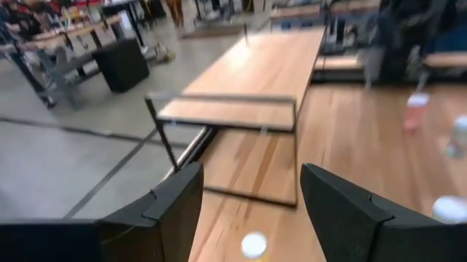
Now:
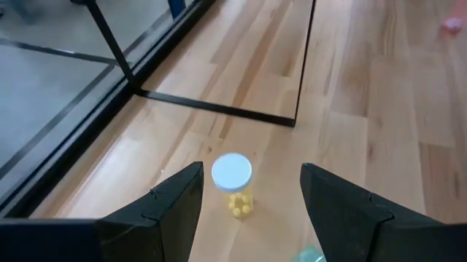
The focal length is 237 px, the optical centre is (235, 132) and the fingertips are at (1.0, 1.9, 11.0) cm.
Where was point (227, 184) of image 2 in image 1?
[251, 252]
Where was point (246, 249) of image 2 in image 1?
out of view
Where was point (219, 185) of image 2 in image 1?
[246, 253]
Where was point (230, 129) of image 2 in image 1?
[250, 212]
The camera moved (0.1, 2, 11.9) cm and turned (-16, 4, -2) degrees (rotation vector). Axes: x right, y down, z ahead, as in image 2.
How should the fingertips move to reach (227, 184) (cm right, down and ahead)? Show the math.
Match in image 1: (251, 252)
Lens distortion: small
Corrected for the turn = (251, 252) rotated by (16, -4, 2) degrees = (231, 177)
Parallax in y = 177 - 184 = -7 px, too small to triangulate
Estimated depth ~ 14.8 cm
Right of the camera = (x - centre x) * depth / focal length = (227 - 235) * 14.8 / 237 = -0.5 cm
Down from the camera = (y - centre y) * depth / focal length = (184 - 132) * 14.8 / 237 = 3.2 cm
Offset = (right, down, depth) - fingertips = (-0.5, 3.2, 14.8) - (1.0, 1.9, 11.0) = (-1.5, 1.3, 3.8) cm
If I closed now, would that point be between the fingertips? no
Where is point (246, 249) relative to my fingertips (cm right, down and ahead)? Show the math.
Match in image 1: out of view, so can't triangulate
Estimated depth ~ 17.9 cm
Right of the camera = (x - centre x) * depth / focal length = (246 - 235) * 17.9 / 237 = 0.8 cm
Down from the camera = (y - centre y) * depth / focal length = (249 - 132) * 17.9 / 237 = 8.8 cm
Offset = (right, down, depth) - fingertips = (0.8, 8.8, 17.9) - (1.0, 1.9, 11.0) = (-0.2, 6.9, 6.9) cm
If I closed now, would that point be between the fingertips? no
